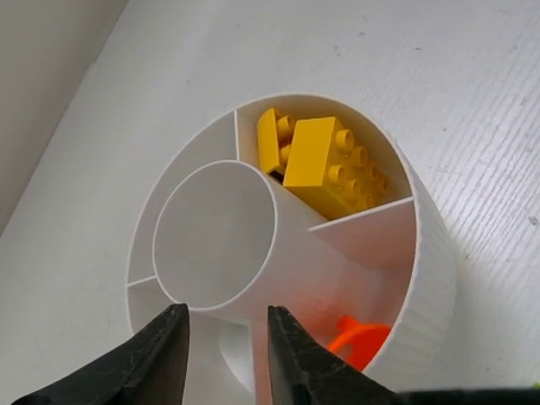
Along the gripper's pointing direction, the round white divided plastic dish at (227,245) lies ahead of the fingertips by 61 millimetres.
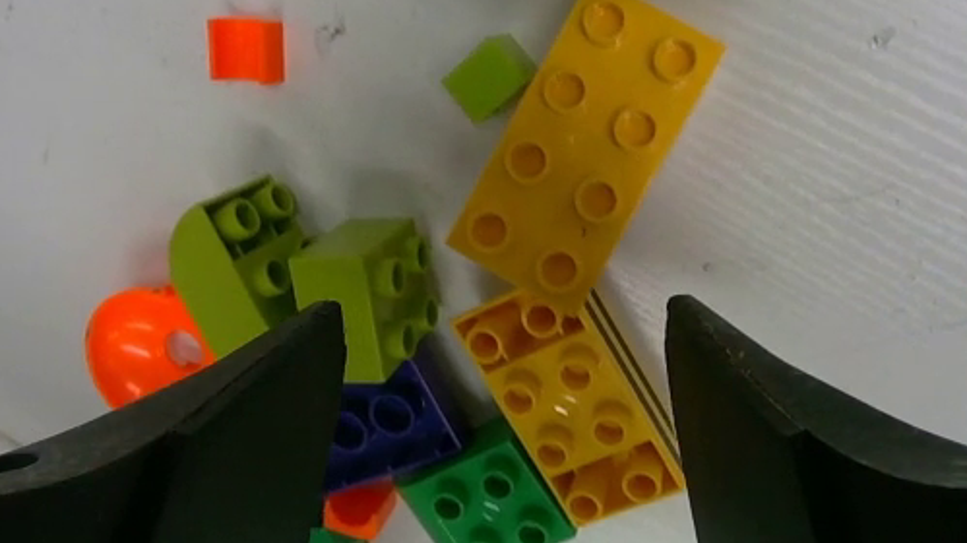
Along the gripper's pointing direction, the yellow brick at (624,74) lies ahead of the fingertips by 41 millimetres.
